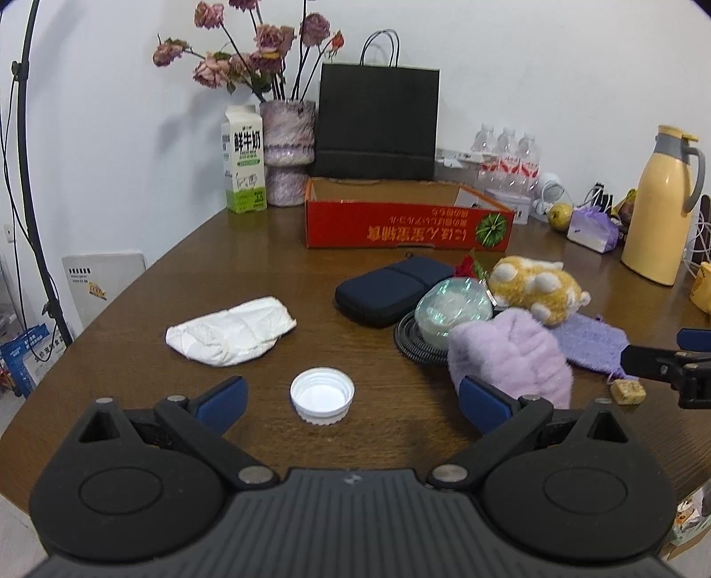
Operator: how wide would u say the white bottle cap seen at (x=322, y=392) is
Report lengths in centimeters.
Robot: Maybe 4.1 centimeters.
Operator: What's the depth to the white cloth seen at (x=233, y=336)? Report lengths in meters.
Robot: Around 0.267 meters.
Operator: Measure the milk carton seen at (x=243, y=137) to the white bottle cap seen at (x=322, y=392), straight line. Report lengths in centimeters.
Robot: Looks like 58.7 centimeters.
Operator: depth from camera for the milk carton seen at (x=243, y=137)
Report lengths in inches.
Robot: It's 23.6 inches away.
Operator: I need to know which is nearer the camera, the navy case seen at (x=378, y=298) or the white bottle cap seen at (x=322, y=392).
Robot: The closer one is the white bottle cap.
